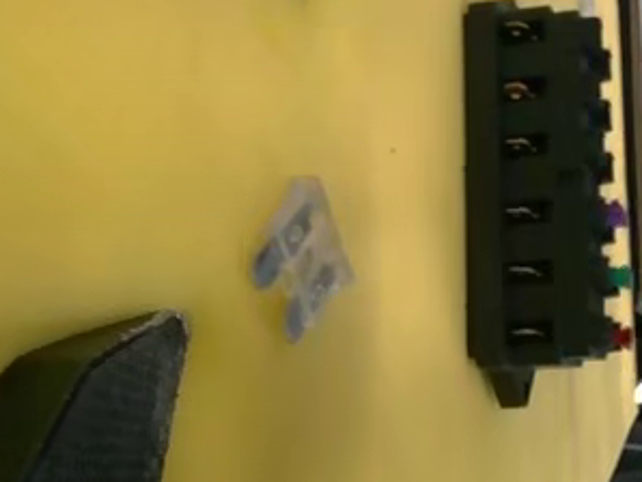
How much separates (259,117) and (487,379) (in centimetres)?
13.0

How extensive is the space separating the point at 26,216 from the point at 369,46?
9.6cm

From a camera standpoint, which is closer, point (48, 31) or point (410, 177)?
point (48, 31)

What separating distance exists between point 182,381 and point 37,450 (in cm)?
3.4

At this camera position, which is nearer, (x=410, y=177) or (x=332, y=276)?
(x=332, y=276)

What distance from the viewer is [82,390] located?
0.07 meters

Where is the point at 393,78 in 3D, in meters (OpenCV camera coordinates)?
(0.015, -0.033, 0.171)

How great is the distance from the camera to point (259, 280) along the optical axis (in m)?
0.11

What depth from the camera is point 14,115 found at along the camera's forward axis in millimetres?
76

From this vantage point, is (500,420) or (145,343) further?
(500,420)

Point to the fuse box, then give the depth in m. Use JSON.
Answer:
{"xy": [546, 196], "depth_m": 0.209}

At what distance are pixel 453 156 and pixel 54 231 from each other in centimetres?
14.1

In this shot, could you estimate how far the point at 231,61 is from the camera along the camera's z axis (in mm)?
112

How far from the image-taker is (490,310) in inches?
8.11

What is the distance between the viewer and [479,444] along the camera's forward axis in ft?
0.68

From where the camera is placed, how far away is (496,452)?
0.22m

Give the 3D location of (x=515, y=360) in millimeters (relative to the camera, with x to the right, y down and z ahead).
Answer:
(48, 29, 206)

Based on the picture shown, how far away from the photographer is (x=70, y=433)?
6.6cm
